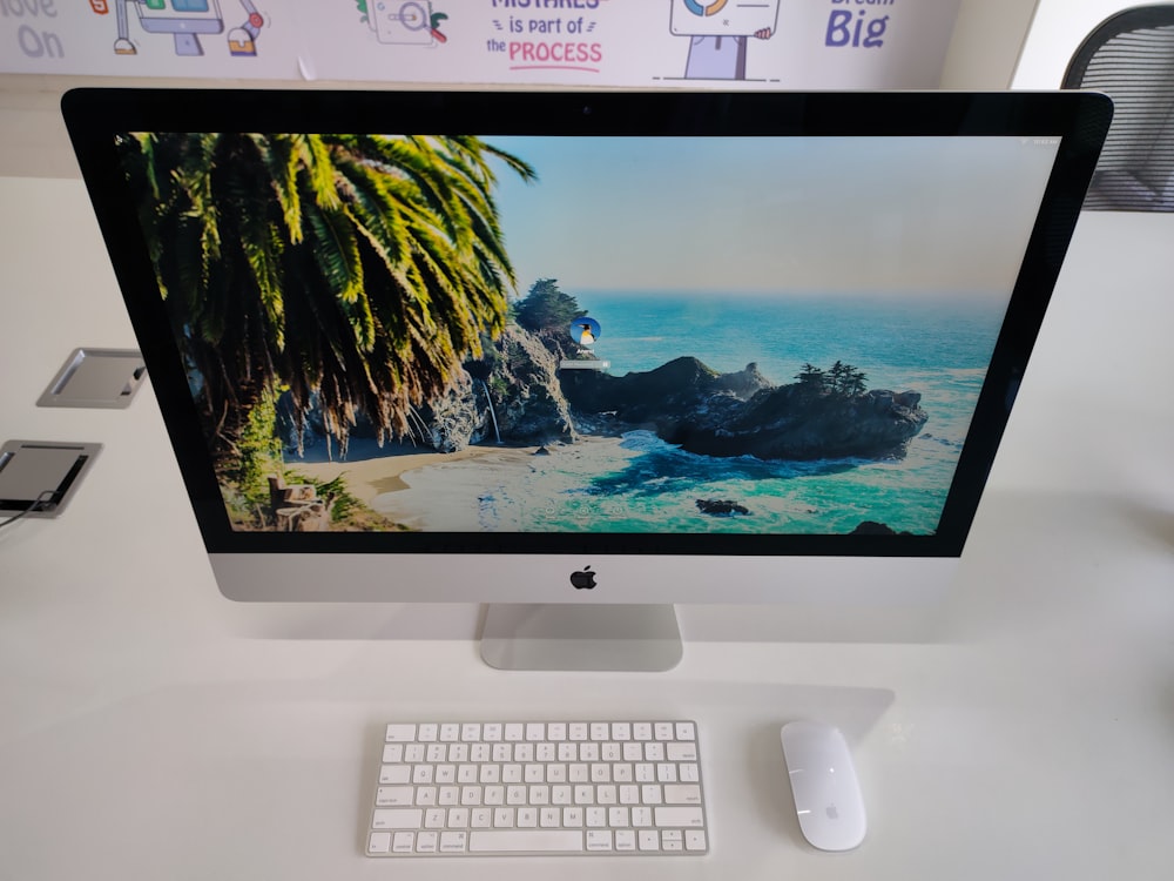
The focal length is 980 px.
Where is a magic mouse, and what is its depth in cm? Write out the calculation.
Position in the image: (823, 785)
Edges: (804, 721), (843, 849)
Apparent size = sqrt((843 - 804)^2 + (849 - 721)^2) = 134 px
Actual size: about 11.3 cm
Depth = focal length * actual size / apparent size = 980 * 11.3 / 134 = 82.6 cm
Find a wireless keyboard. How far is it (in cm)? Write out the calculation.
Position in the image: (540, 789)
Edges: (376, 792), (700, 787)
Apparent size = sqrt((700 - 376)^2 + (792 - 787)^2) = 324 px
Actual size: about 26.9 cm
Depth = focal length * actual size / apparent size = 980 * 26.9 / 324 = 81.4 cm
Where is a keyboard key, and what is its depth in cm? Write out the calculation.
Position in the image: (526, 841)
Edges: (469, 841), (582, 840)
Apparent size = sqrt((582 - 469)^2 + (841 - 840)^2) = 113 px
Actual size: about 9.1 cm
Depth = focal length * actual size / apparent size = 980 * 9.1 / 113 = 78.9 cm
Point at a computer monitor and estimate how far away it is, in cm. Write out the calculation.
Position in the image: (585, 336)
Edges: (141, 343), (1036, 329)
Apparent size = sqrt((1036 - 141)^2 + (343 - 329)^2) = 895 px
Actual size: about 66.7 cm
Depth = focal length * actual size / apparent size = 980 * 66.7 / 895 = 73.0 cm
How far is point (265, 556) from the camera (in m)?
0.85
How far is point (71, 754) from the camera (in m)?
0.85
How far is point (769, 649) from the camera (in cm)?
95.1
